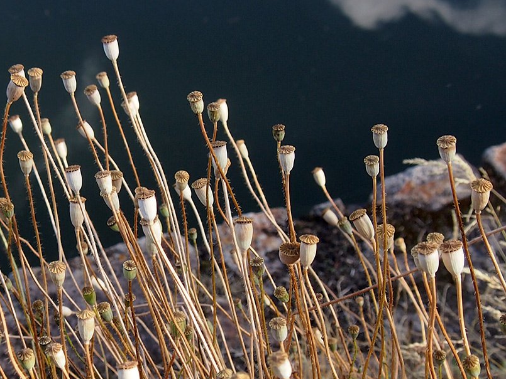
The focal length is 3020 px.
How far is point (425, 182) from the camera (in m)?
2.453
